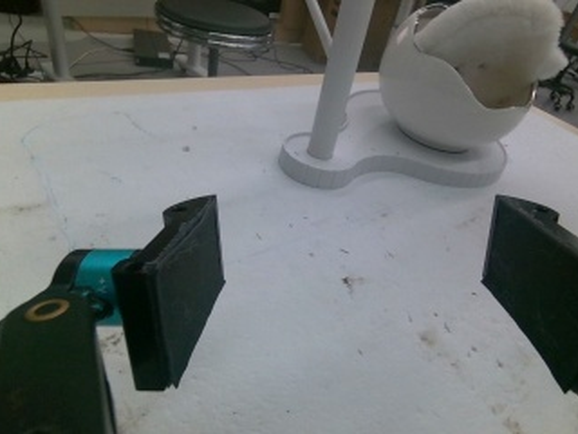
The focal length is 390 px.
Tell me whether the bowl at x=463, y=93 is closer to the camera than point x=555, y=268. (Y/N)
=> N
Okay, point x=35, y=123 versus point x=309, y=288: which one's closer to the camera?
=> point x=309, y=288
Looking at this photo, what's the depth of point x=448, y=122 in cm? Roughly is fine.
=> about 31 centimetres
Straight-line distance, point x=407, y=62 to the bowl at x=463, y=93 in cm? Roughly is fine.
=> about 5 centimetres
Which is farther away in this picture, point x=436, y=47 or point x=412, y=339?
=> point x=436, y=47
what depth is point x=407, y=62 at
(Unit: cm) Roughly is fine.
=> about 31 centimetres
